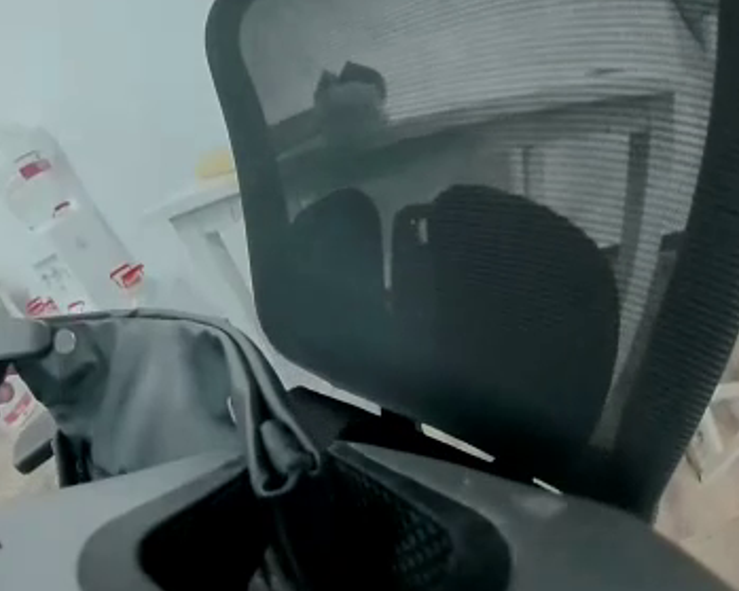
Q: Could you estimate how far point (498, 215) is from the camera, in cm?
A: about 21.3cm
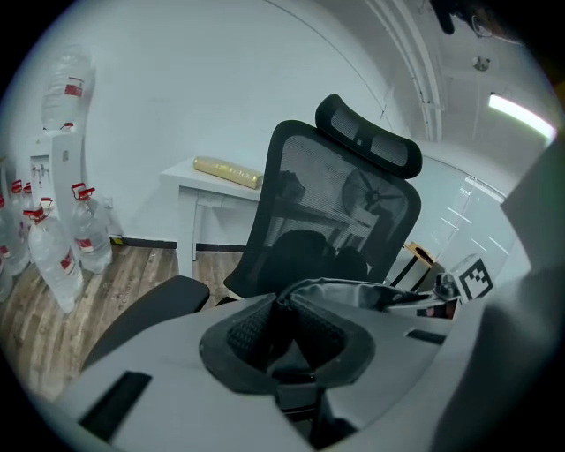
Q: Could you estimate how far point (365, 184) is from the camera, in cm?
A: about 37.0cm
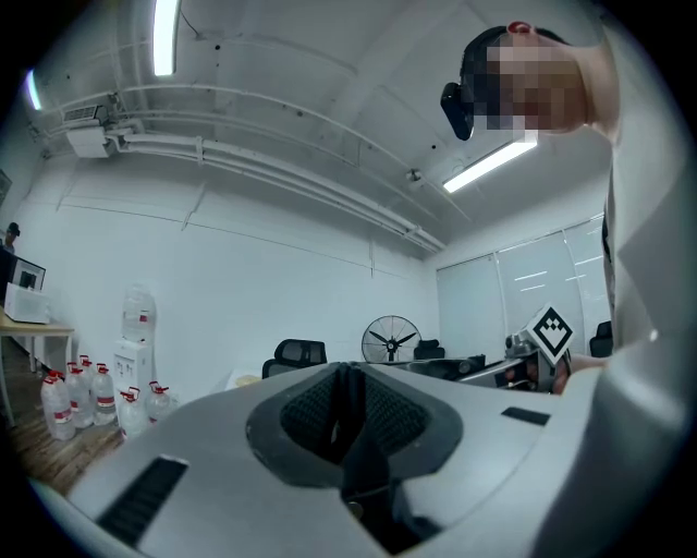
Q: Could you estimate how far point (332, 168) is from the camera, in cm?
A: about 246.5cm
